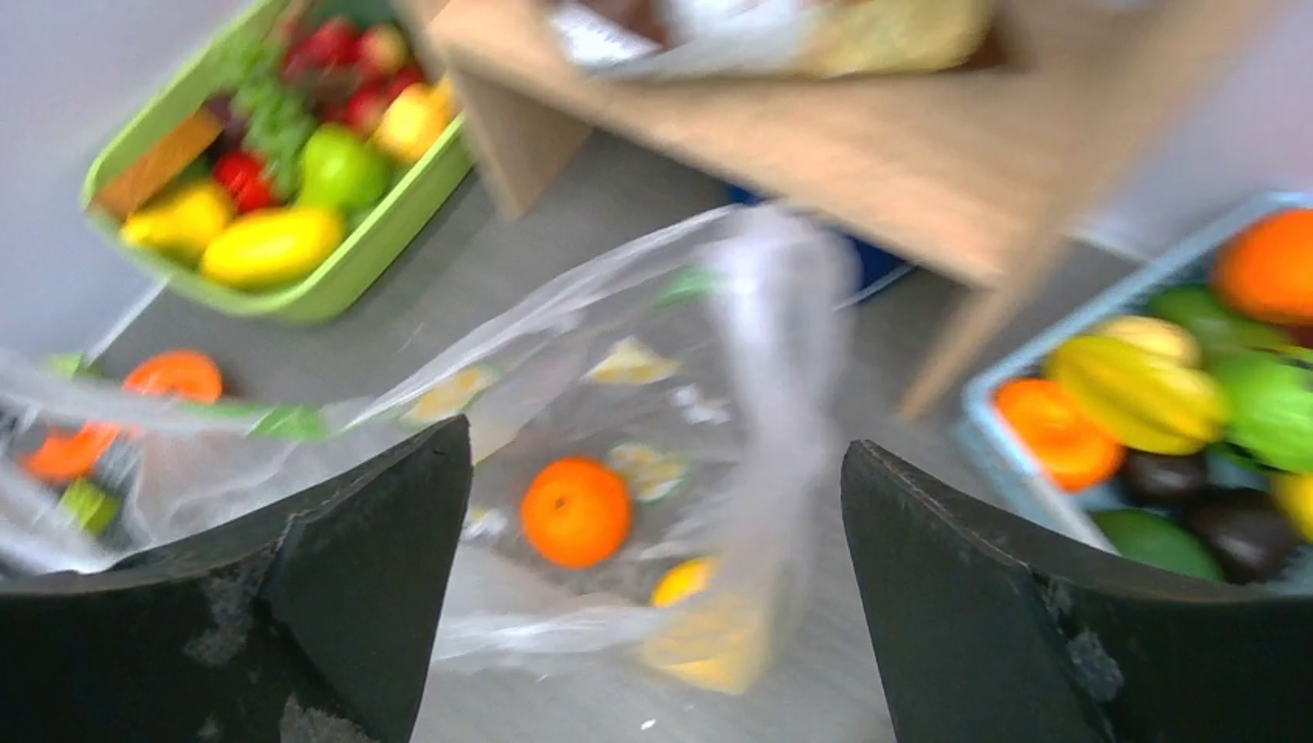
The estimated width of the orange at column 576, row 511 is 7 centimetres.
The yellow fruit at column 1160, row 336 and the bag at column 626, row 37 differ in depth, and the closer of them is the bag.
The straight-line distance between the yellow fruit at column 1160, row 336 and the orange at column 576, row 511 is 41 centimetres.
